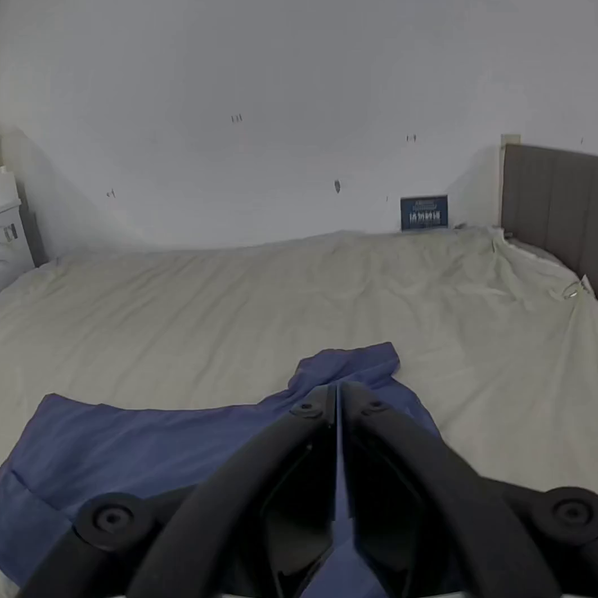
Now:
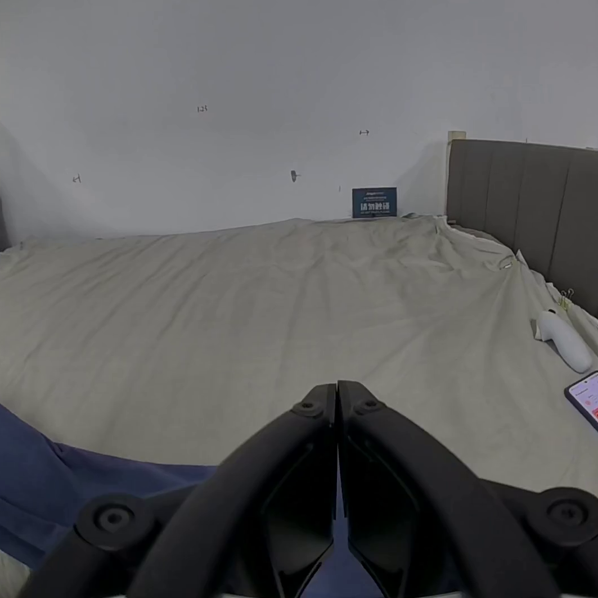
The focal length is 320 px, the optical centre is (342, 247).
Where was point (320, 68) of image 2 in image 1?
[360, 70]
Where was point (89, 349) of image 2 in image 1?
[122, 394]
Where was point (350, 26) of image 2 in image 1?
[389, 22]
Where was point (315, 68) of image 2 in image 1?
[355, 70]
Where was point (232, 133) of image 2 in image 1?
[270, 143]
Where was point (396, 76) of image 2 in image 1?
[442, 75]
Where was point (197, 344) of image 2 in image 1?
[237, 394]
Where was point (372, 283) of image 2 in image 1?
[428, 318]
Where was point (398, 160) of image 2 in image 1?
[448, 166]
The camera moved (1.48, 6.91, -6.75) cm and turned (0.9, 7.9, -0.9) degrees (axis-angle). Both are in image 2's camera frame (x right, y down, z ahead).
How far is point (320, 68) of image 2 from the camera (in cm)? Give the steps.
Match in image 1: (360, 70)
Lens distortion: too large to triangulate
Depth ≈ 105.6 cm
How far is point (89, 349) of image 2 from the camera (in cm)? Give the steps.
Match in image 1: (122, 394)
Lens distortion: too large to triangulate
Depth ≈ 42.8 cm
